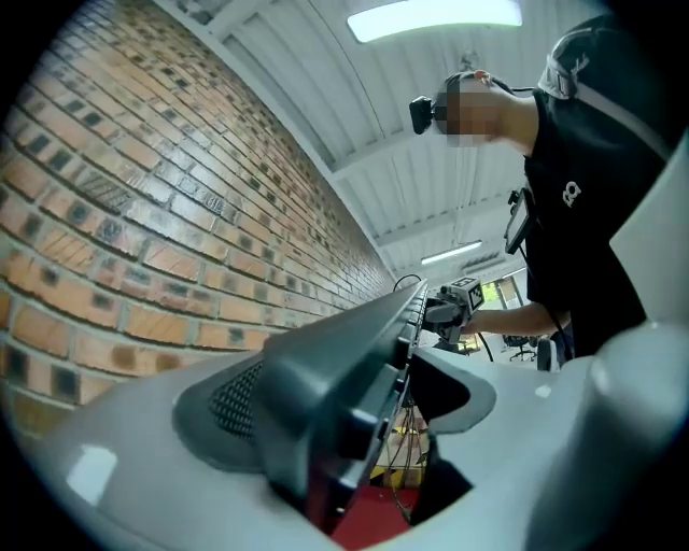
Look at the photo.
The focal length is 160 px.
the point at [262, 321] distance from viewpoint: 0.388 m.
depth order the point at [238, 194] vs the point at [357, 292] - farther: The point at [357, 292].
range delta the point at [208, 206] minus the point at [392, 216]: -2.093 m.
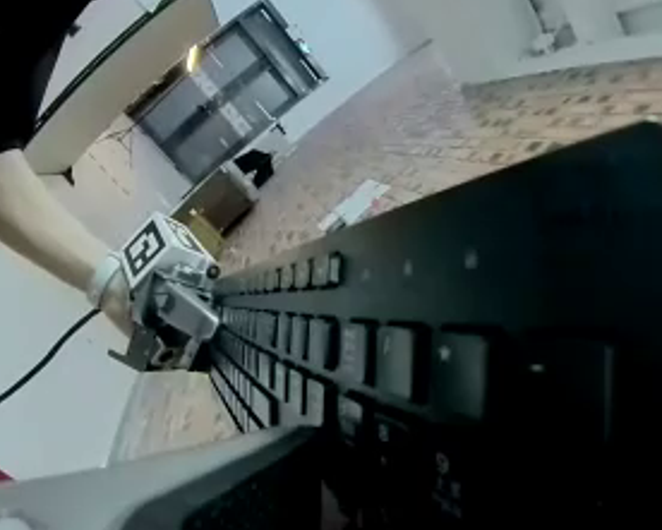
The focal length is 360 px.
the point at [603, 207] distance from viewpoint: 0.054 m.
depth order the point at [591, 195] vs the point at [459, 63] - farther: The point at [459, 63].
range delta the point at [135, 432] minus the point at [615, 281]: 1.504 m.
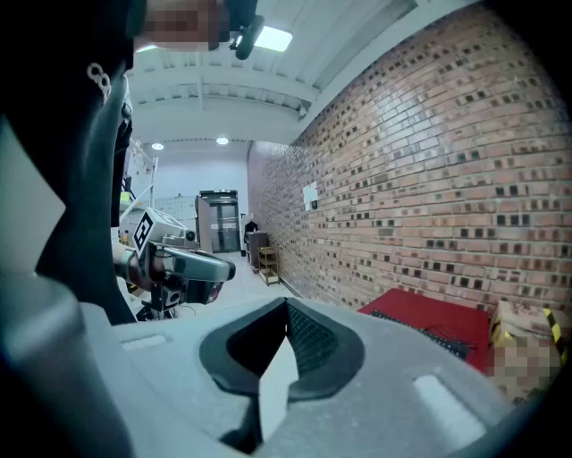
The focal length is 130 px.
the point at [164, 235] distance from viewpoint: 0.176 m.
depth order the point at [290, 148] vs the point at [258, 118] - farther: The point at [290, 148].
